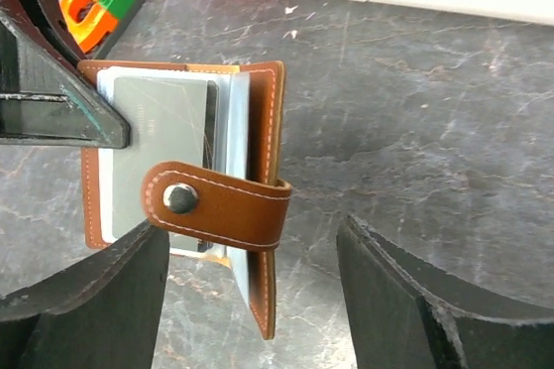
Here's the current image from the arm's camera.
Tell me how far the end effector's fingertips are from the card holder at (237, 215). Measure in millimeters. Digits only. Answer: 26
